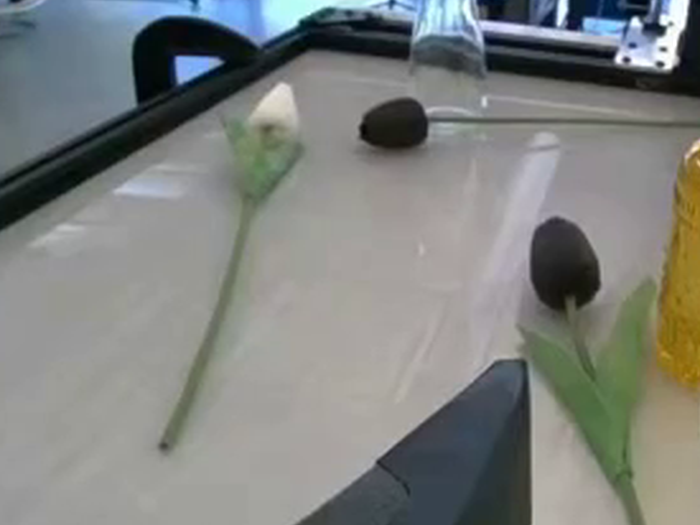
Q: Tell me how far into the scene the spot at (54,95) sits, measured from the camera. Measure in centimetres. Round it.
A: 328
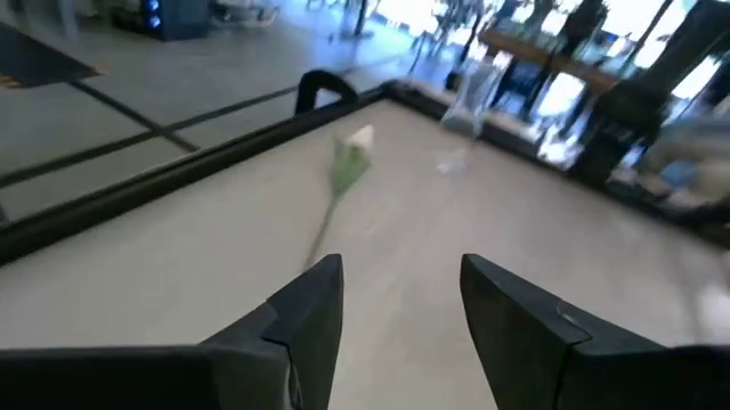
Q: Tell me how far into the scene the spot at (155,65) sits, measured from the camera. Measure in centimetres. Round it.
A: 257
